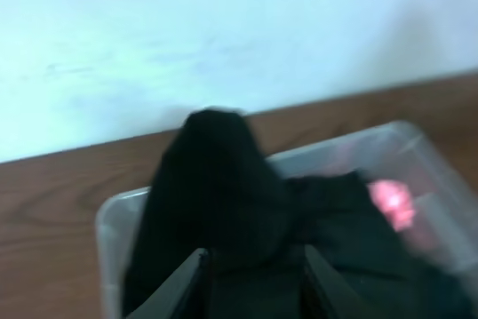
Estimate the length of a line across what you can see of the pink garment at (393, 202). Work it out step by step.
Actual size: about 6.4 cm
Endpoints: (383, 181), (406, 227)
Size in the image = sqrt((406 - 383)^2 + (227 - 181)^2) = 51 px
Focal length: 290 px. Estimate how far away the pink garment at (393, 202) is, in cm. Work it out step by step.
Distance from the camera = focal length * actual size / size in the image = 290 * 6.4 / 51 = 36.4 cm
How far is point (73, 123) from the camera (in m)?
0.43
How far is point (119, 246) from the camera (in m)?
0.27
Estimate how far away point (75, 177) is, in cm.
44.3
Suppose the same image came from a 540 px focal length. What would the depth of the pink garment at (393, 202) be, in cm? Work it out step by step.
Distance from the camera = focal length * actual size / size in the image = 540 * 6.4 / 51 = 67.8 cm
